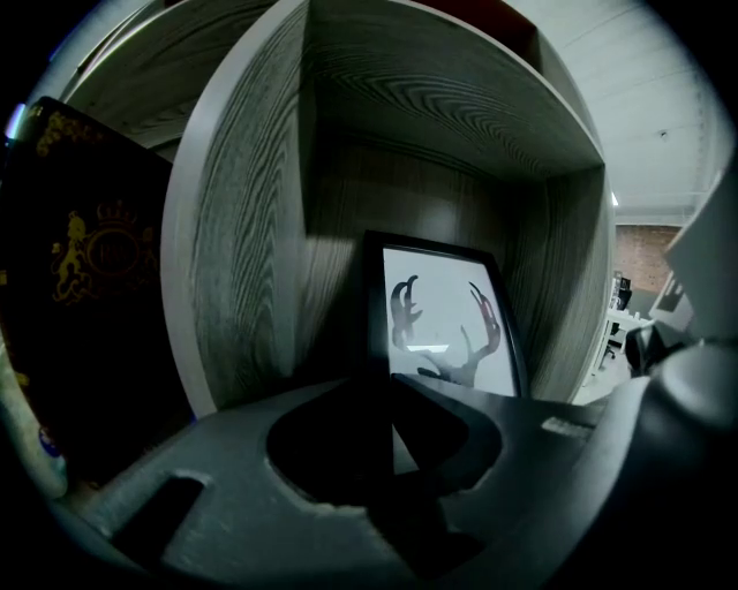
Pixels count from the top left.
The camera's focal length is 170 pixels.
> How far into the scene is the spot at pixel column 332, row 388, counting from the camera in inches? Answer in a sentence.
The spot at pixel column 332, row 388 lies at roughly 3 in from the camera.
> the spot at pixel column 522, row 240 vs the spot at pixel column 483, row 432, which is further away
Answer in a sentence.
From the camera's viewpoint, the farther of the spot at pixel column 522, row 240 and the spot at pixel column 483, row 432 is the spot at pixel column 522, row 240.
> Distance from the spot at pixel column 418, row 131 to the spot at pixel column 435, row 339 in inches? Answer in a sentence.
The spot at pixel column 418, row 131 lies at a distance from the spot at pixel column 435, row 339 of about 7 in.
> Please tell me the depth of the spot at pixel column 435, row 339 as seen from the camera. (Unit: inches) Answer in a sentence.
The photo places the spot at pixel column 435, row 339 at a depth of 5 in.
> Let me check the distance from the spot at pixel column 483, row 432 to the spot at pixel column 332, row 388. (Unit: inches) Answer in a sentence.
As the crow flies, the spot at pixel column 483, row 432 to the spot at pixel column 332, row 388 is 3 in.
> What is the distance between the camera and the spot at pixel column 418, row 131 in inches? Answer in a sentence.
Measured from the camera, the spot at pixel column 418, row 131 is 5 in away.
